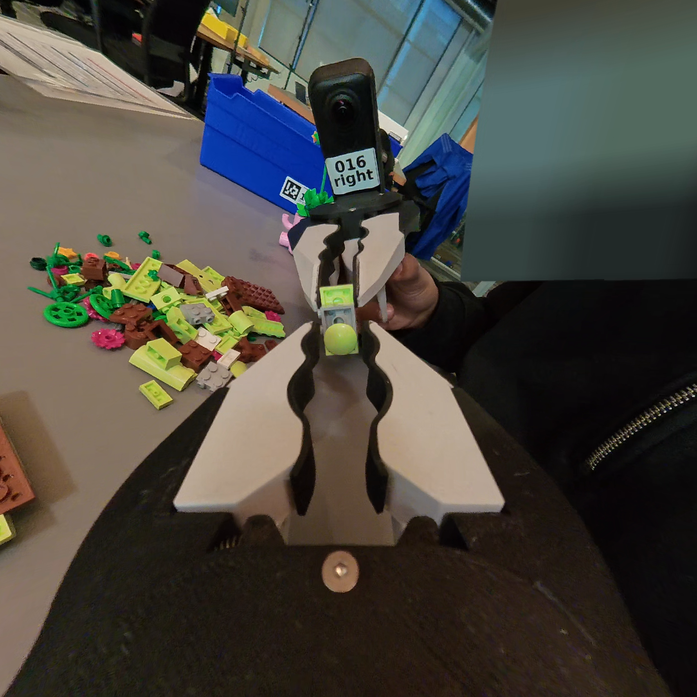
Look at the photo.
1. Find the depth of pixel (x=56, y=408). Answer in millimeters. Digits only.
142
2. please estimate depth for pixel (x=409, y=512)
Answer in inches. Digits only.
2.7
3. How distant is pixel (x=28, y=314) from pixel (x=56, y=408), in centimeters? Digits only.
6.4
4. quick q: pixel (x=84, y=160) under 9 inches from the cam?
No
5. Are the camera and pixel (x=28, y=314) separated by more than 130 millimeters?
Yes
